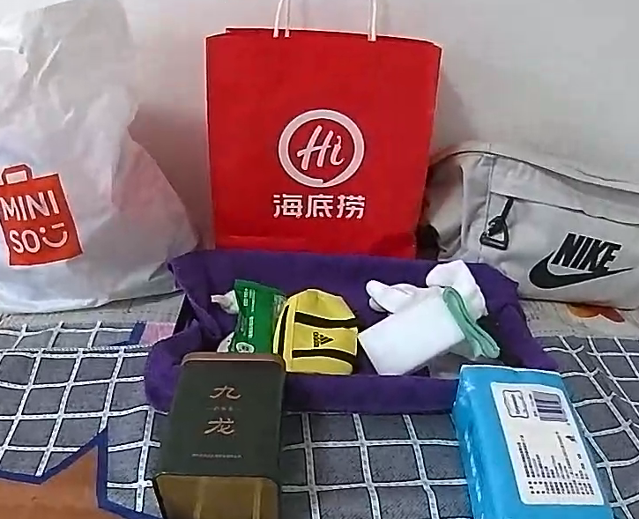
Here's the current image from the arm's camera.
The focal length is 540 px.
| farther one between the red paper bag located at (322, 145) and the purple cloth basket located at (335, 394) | red paper bag |
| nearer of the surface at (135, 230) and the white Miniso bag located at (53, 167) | white Miniso bag located at (53, 167) |
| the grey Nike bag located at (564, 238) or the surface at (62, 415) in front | surface at (62, 415) |
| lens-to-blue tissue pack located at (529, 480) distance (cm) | 31.2 |
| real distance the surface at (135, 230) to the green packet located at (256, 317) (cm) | 14.8 |
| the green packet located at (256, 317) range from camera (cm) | 51.6 |
